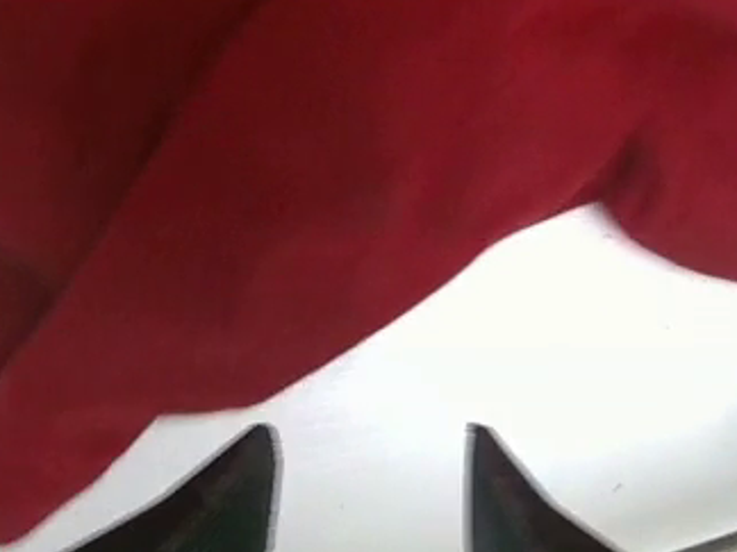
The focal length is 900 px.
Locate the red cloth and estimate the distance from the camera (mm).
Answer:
(358, 57), 163 mm

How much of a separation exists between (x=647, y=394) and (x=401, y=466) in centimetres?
10.5

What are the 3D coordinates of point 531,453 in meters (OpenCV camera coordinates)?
(0.057, 0.063, 0.310)

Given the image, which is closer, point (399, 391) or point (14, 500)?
point (14, 500)

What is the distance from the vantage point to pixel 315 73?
0.543 feet

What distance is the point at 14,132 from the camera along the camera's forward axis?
0.172 m

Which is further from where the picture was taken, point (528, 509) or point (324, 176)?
point (324, 176)

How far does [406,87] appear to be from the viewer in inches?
6.49

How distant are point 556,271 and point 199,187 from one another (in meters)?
0.134

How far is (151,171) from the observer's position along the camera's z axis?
0.179m

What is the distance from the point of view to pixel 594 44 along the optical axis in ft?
0.602

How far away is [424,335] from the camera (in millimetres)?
261

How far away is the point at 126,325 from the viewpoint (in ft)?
0.609

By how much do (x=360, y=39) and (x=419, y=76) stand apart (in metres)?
0.012

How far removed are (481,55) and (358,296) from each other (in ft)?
0.186

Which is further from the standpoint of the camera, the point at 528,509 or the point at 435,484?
the point at 435,484

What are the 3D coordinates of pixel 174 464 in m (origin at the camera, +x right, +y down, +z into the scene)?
(-0.052, 0.051, 0.241)

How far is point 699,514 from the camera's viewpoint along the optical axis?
1.276 feet
